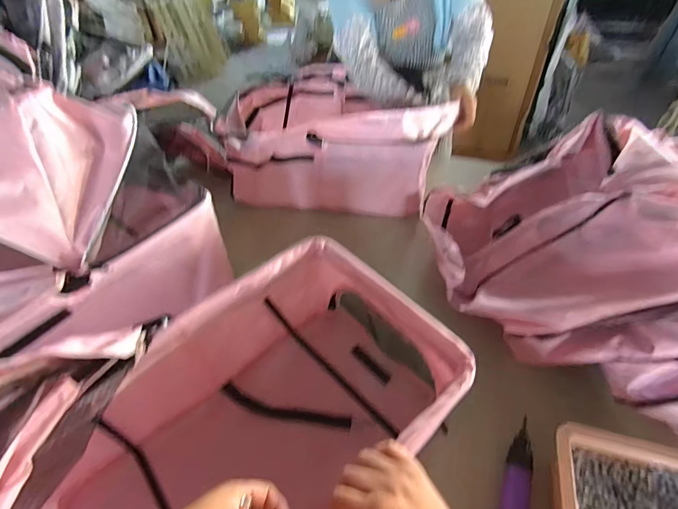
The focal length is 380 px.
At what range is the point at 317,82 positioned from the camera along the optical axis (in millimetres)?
1146

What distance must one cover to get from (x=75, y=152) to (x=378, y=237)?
71.1 centimetres

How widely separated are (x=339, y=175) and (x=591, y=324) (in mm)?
623

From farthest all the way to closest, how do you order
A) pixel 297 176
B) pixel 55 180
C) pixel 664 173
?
pixel 297 176
pixel 664 173
pixel 55 180

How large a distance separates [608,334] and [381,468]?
467 mm

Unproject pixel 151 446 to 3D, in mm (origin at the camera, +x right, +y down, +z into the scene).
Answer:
(-305, 313, 617)

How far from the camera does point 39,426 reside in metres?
0.418

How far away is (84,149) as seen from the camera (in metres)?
0.622

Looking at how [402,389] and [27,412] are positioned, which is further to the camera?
[402,389]

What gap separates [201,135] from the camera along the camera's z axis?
117.0cm

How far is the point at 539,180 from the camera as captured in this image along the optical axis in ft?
2.833

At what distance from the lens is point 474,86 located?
95.5 centimetres

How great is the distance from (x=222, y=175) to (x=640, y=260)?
109.6 cm

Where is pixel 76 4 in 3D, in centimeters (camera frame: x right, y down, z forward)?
(-94.2, -89.4, 135.5)

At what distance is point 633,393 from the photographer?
1.920ft

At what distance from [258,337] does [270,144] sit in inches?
18.22

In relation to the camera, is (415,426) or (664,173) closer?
(415,426)

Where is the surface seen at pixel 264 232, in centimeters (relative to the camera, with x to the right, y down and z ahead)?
(-22.2, -6.7, 112.6)

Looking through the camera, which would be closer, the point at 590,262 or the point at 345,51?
the point at 590,262

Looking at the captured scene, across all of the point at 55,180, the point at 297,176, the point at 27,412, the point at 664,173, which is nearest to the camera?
the point at 27,412

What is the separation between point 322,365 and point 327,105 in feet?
2.701

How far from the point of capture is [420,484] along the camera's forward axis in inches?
14.89

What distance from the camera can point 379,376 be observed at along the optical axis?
0.688 m
